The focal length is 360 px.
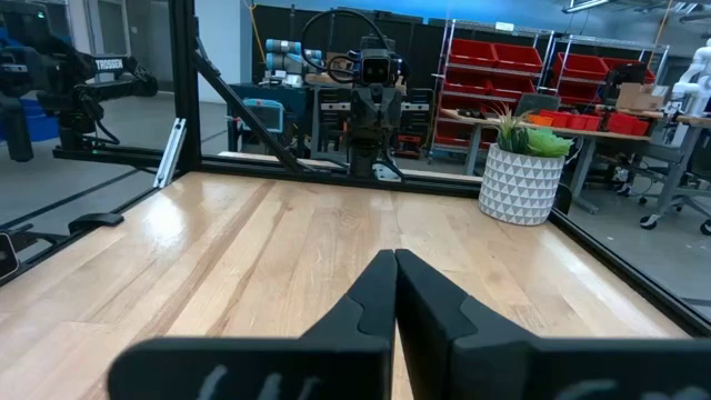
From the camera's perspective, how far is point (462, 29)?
12.886 feet

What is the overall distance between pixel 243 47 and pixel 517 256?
4.672 meters

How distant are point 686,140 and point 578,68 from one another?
53.03 inches

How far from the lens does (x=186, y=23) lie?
65.8cm

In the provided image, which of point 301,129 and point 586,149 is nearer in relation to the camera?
point 301,129

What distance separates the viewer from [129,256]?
42.6 centimetres

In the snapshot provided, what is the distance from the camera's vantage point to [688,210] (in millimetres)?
3552

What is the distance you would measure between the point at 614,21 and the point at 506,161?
4.576m

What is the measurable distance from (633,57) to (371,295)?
5196mm

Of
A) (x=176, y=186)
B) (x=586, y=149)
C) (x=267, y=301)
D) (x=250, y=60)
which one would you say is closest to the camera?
(x=267, y=301)

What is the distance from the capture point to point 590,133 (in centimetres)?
303.6

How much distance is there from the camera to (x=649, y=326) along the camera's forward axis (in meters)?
0.395

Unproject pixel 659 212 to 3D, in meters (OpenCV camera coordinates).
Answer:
(2.574, 0.085, 3.034)

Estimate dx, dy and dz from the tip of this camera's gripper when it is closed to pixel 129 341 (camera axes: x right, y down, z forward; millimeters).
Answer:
(-204, 99, 193)

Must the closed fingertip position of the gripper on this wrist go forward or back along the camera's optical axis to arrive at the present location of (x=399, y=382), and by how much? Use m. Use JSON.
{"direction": "forward", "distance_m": 0.182}

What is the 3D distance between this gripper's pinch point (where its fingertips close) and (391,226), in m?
0.476

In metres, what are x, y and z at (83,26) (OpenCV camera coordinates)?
(-3.249, -2.098, 4.226)

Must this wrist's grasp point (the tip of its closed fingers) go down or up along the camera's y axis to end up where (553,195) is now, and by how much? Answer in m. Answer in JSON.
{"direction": "up", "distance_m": 0.032}

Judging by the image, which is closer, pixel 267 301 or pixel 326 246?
pixel 267 301

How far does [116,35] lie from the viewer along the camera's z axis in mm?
4367

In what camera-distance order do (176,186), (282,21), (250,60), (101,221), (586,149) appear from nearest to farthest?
(101,221) < (176,186) < (586,149) < (282,21) < (250,60)

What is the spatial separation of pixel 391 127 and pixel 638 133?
3558 mm

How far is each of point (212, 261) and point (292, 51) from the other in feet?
9.076

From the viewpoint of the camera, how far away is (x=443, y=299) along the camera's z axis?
7.2 centimetres

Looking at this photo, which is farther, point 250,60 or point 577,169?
point 250,60

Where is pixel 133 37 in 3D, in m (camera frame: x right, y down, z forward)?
(-2.766, -2.048, 4.403)

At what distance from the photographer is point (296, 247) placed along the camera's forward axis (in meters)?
0.488
